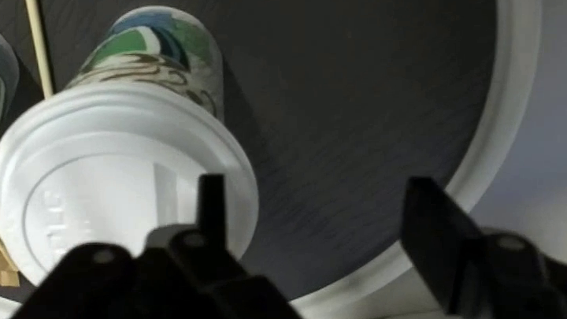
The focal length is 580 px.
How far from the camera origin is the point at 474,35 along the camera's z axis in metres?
0.282

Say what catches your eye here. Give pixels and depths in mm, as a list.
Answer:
- round tray (353, 20): 277 mm

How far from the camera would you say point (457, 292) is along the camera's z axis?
0.457 feet

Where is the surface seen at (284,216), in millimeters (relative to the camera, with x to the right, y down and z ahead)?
(0, 36, 368)

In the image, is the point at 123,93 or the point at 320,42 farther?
the point at 320,42

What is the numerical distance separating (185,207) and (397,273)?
0.248m

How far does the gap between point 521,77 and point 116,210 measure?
0.204m

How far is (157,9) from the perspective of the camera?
0.268 m

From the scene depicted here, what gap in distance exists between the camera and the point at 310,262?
39.9 cm

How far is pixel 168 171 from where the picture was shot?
0.570 feet

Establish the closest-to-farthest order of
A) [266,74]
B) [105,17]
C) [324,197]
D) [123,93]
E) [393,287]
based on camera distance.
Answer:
[123,93] < [105,17] < [266,74] < [324,197] < [393,287]

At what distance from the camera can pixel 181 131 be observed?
173 millimetres

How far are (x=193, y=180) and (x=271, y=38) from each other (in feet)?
0.413

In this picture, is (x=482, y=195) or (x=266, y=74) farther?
(x=482, y=195)

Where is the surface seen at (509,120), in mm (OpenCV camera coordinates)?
(111, -19, 305)

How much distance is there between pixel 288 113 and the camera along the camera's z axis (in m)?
0.313

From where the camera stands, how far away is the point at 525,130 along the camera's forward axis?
1.112 ft

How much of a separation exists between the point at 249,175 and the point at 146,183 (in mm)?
36
